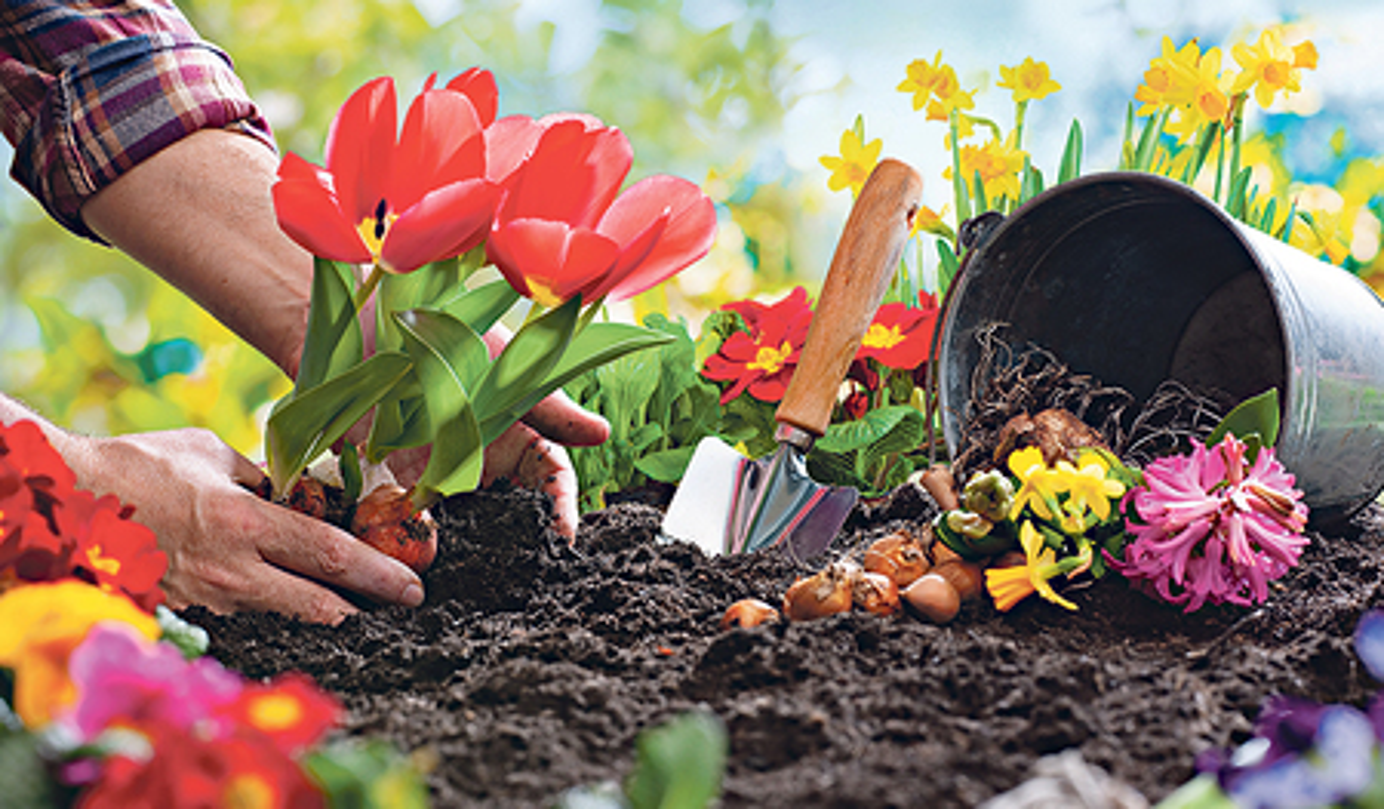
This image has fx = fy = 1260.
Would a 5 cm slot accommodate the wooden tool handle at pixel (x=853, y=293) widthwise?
yes
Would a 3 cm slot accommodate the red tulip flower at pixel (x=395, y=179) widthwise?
no
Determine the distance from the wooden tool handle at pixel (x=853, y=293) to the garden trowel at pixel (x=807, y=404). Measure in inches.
Best guess: 2.4 in.
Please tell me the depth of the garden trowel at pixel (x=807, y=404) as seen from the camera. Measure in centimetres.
I'd say 63.7 cm.
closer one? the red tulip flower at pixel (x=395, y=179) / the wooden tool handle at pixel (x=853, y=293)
It looks like the red tulip flower is nearer.
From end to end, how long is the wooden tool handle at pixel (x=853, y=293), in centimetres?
14.3 cm, roughly.
